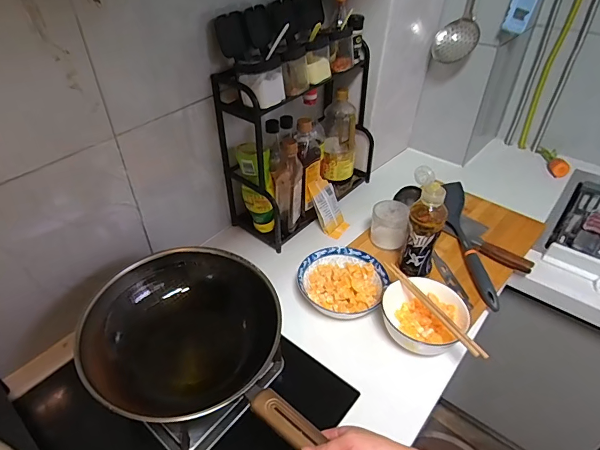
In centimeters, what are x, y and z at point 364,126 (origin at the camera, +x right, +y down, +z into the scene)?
(16.7, -26.2, 107.1)

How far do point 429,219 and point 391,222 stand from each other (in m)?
0.129

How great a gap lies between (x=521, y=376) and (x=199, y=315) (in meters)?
0.979

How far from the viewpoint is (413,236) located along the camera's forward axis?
0.788 m

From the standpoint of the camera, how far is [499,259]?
900 mm

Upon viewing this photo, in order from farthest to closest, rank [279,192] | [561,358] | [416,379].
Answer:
[561,358] → [279,192] → [416,379]

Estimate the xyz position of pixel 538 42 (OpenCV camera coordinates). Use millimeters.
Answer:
(652, -501, 1144)

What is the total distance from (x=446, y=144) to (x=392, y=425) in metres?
0.838

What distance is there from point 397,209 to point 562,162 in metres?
0.596

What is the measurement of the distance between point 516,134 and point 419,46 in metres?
0.483

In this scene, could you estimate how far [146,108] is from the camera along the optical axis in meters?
0.693

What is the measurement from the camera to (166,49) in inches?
26.85

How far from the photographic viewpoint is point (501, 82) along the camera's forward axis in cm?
126.4

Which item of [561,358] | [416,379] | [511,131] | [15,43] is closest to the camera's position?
[15,43]

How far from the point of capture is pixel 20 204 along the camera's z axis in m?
0.583

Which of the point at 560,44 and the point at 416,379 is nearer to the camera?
the point at 416,379

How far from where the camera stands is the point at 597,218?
3.622 ft

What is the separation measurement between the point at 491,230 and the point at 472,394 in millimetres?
650

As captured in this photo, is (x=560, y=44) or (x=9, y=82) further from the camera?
(x=560, y=44)

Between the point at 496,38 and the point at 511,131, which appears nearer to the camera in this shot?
the point at 496,38

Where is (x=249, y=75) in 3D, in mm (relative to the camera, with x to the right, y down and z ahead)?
(-95, -277, 736)

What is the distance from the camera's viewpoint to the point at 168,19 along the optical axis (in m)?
0.664

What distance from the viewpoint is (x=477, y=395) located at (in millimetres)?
1318
